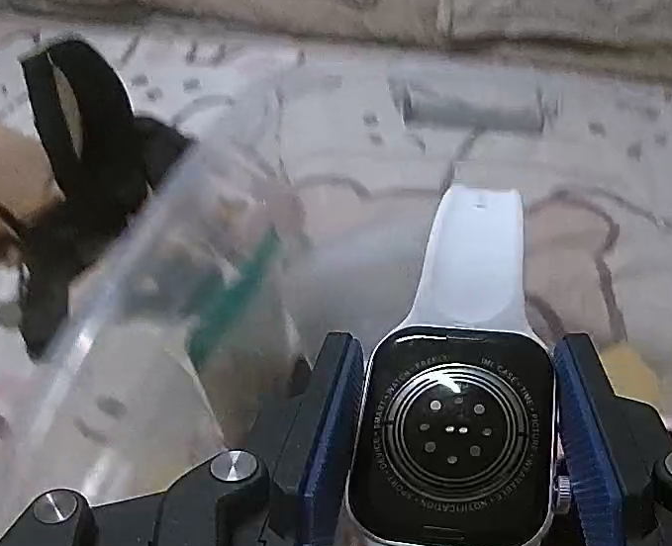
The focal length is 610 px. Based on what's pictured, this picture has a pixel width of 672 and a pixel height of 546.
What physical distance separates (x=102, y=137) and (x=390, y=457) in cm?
47.2

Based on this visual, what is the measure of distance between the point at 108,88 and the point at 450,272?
18.20 inches

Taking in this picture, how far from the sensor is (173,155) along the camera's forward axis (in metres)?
0.53

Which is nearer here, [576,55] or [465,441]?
[465,441]

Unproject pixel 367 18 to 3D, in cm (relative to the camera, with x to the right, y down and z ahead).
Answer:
(3.8, -37.3, 84.6)

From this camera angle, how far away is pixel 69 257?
0.50 m

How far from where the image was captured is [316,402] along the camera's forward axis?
99mm

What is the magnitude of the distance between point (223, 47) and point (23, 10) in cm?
46.3

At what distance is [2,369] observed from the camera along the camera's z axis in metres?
0.43

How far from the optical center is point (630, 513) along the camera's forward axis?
6.8 centimetres

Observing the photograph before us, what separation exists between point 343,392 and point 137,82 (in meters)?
0.78

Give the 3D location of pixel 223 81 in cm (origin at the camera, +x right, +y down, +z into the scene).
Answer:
(-15.4, -24.4, 76.7)

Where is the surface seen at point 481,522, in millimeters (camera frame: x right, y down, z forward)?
(23, 44, 99)

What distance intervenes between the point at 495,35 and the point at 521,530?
2.716 feet

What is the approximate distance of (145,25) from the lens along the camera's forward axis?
908mm

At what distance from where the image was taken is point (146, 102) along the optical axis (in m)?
0.73

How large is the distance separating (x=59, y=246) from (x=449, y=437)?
18.54 inches

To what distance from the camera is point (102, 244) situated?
1.748 ft

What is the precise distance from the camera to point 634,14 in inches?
29.27
